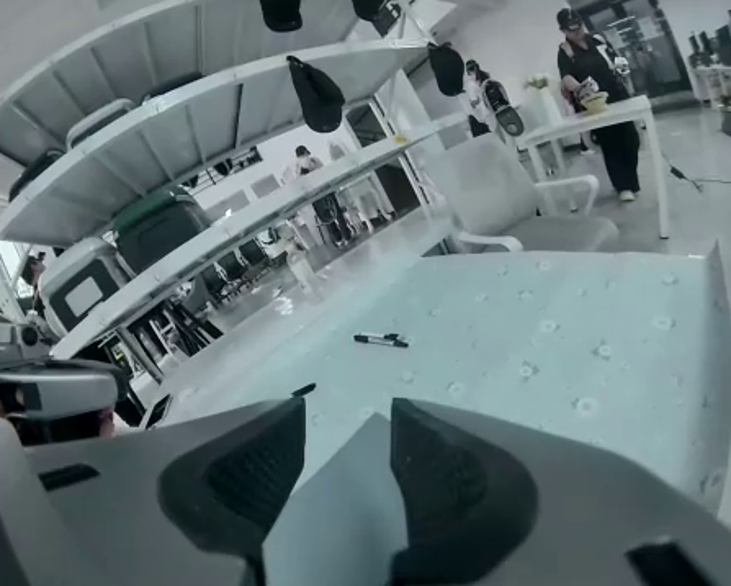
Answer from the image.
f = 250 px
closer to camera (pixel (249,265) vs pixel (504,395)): pixel (504,395)
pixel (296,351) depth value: 56.8 cm
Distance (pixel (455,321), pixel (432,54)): 126.7 cm
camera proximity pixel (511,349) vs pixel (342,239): pixel (511,349)
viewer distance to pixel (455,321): 40.2 cm
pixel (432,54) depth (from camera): 86.5 cm
